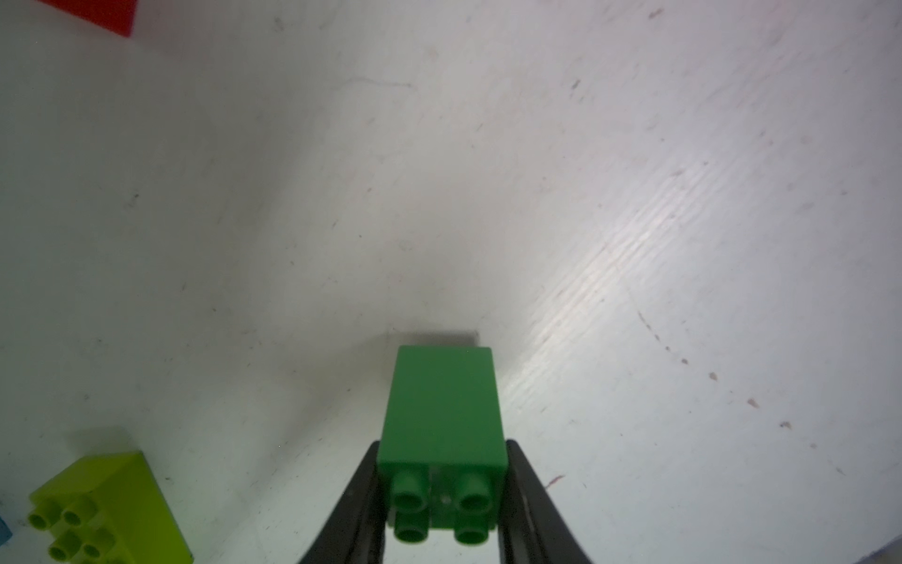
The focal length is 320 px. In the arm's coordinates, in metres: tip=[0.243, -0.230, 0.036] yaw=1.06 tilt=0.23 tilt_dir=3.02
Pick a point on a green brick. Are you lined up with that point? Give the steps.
Green brick: pixel (443, 453)
Where the gripper would land: (446, 456)
Offset right in the image ≈ 0.001 m
Offset up in the image ≈ 0.015 m
Image right, in the arm's axes = (cos(yaw), sin(yaw)) = (cos(1.06), sin(1.06)) = (0.489, 0.872)
Image up, in the arm's axes = (-sin(yaw), cos(yaw)) = (-0.872, 0.489)
Move = offset right · image right + offset up · image up = 0.001 · (0.489, 0.872) + 0.015 · (-0.872, 0.489) = (-0.013, 0.008) m
Goal = tip + move = (0.243, -0.230) + (-0.013, 0.008) = (0.230, -0.222) m
Length of the move = √((-0.013)² + 0.008²) = 0.015 m
Lined up (within 0.02 m)? 0.015 < 0.02, so yes
